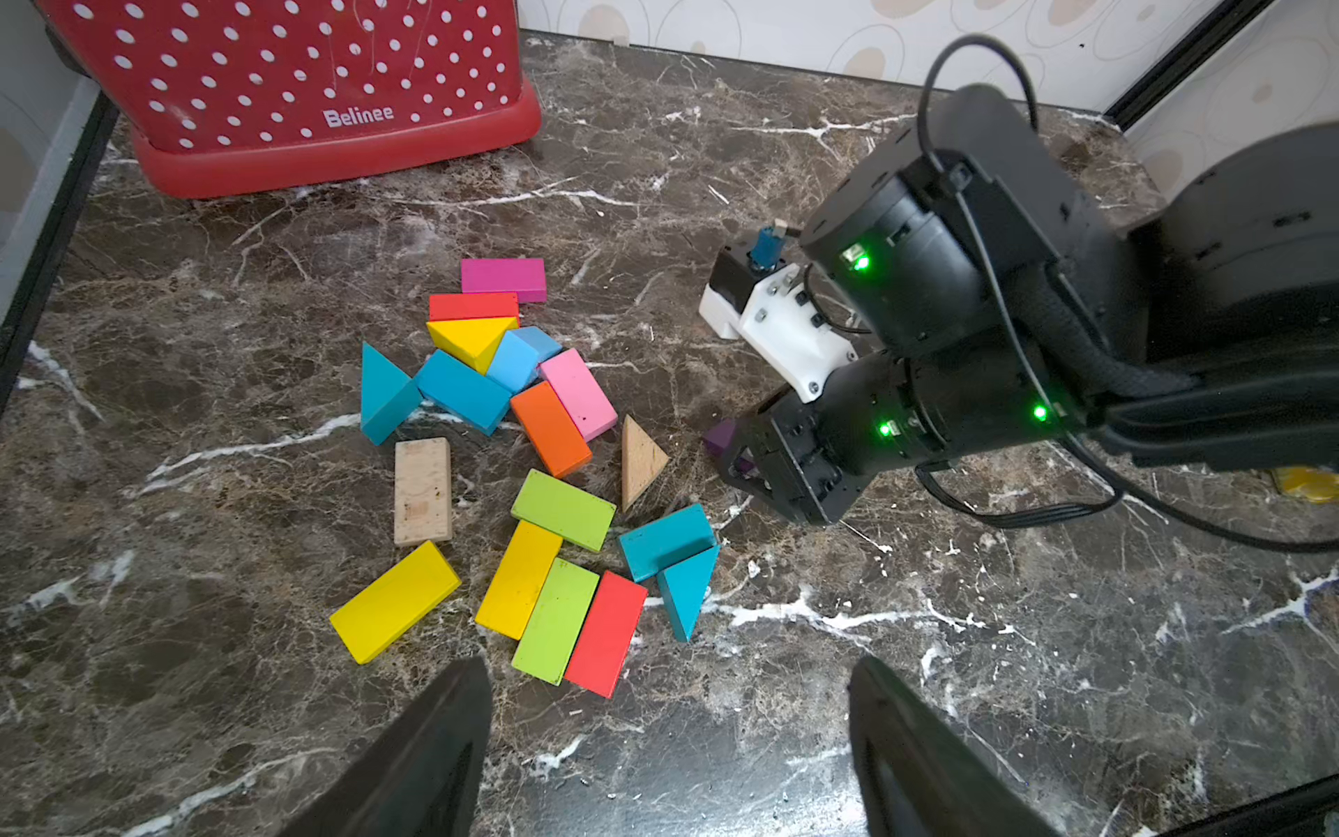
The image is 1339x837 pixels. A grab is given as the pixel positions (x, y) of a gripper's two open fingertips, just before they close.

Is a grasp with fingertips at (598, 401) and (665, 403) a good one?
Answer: No

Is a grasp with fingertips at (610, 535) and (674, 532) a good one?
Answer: No

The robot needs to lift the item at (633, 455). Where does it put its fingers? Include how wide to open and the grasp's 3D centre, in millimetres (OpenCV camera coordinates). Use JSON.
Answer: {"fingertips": [[606, 467], [676, 469]], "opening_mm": 50, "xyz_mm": [-15, 33, 327]}

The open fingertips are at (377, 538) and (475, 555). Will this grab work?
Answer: Yes

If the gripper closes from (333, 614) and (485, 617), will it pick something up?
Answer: No

